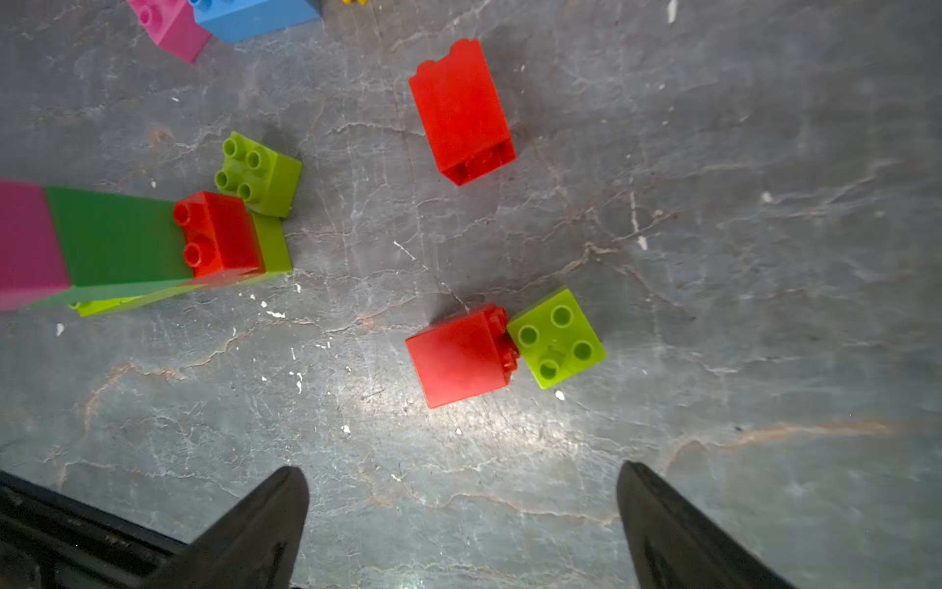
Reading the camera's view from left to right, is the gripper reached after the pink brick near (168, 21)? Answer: Yes
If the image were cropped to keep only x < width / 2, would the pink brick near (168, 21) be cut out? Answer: No
